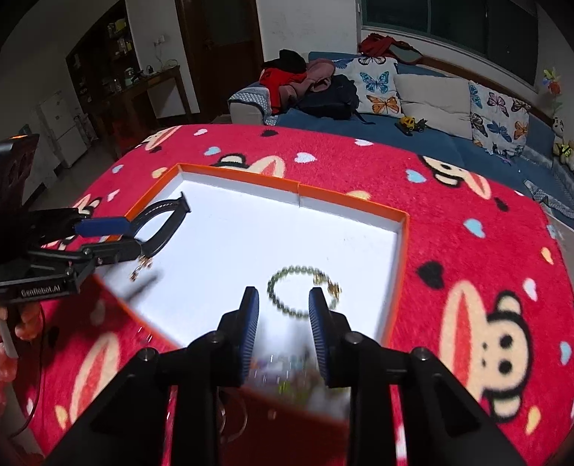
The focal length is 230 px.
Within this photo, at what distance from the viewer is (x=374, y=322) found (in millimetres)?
166

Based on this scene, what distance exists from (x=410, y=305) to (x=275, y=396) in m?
0.135

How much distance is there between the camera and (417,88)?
1109 millimetres

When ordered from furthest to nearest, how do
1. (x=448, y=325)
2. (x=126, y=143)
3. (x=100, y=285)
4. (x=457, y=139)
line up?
(x=126, y=143)
(x=457, y=139)
(x=100, y=285)
(x=448, y=325)

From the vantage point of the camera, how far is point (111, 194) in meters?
0.328

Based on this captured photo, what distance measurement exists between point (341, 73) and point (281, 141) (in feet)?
4.320

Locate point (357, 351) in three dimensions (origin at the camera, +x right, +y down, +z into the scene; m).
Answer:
(0.025, 0.042, 0.071)

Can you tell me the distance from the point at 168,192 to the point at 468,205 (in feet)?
1.372

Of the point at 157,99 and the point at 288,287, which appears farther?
the point at 157,99

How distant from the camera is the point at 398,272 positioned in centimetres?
17.0

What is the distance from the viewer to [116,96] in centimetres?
137.7

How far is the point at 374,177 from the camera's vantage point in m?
0.283

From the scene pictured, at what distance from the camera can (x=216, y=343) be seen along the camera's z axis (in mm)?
73

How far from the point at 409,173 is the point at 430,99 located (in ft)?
4.579

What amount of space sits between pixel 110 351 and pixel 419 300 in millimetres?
302

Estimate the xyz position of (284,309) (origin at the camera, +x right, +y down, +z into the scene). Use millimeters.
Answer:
(-2, 62, 180)

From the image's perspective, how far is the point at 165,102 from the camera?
7.133 ft

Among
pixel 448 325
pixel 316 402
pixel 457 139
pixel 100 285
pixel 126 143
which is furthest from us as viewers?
pixel 126 143

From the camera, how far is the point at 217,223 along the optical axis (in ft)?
0.812

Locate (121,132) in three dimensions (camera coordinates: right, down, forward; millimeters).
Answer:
(-1935, -1191, 1960)

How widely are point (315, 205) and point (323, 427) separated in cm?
21.0

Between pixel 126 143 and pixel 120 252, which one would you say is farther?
pixel 126 143

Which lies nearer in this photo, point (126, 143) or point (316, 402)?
point (316, 402)
